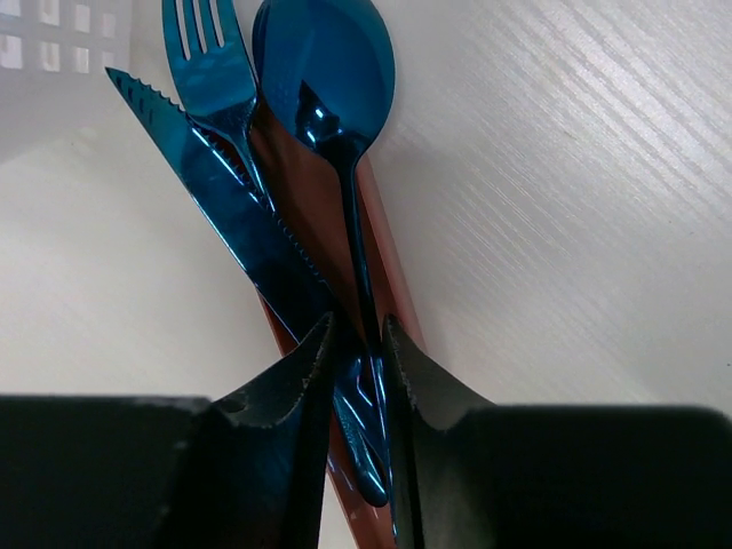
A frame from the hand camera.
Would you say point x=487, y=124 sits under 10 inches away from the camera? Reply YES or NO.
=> YES
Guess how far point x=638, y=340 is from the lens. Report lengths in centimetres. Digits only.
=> 14.7
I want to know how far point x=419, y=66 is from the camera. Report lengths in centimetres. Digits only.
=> 13.5
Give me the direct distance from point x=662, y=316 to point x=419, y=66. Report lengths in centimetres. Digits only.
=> 11.0
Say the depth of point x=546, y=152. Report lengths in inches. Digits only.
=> 5.3
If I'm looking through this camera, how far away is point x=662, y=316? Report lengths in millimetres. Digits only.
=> 143
